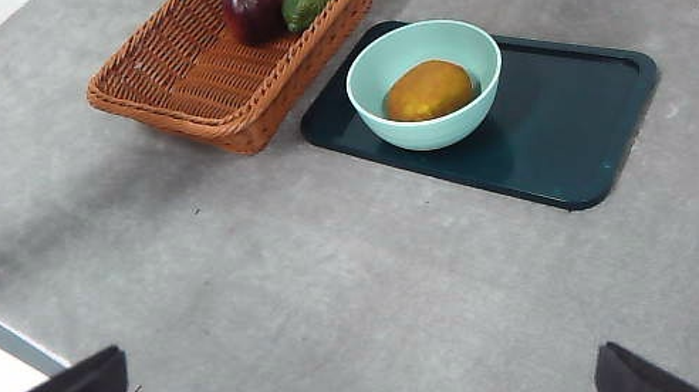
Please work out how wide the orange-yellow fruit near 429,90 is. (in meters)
0.07 m.
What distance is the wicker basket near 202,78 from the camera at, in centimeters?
64 cm.
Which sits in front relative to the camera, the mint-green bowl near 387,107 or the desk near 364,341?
The desk.
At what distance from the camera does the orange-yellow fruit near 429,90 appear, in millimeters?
494 mm.
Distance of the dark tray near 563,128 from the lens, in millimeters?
495 mm.
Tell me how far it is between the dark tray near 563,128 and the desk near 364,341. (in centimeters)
23 cm.
